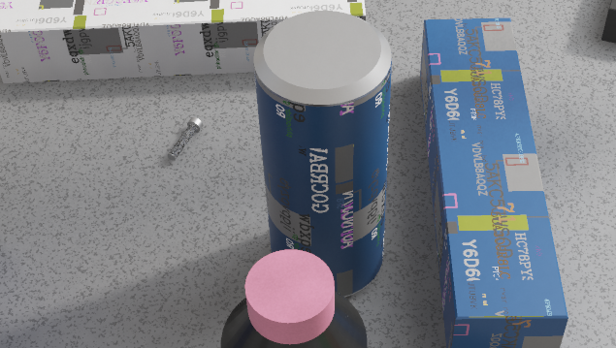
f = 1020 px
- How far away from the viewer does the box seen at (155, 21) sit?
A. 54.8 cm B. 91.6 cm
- A
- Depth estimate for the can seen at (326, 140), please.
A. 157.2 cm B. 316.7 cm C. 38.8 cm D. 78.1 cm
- C
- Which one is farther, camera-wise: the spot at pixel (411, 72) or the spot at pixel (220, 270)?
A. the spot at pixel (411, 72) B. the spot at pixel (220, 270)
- A
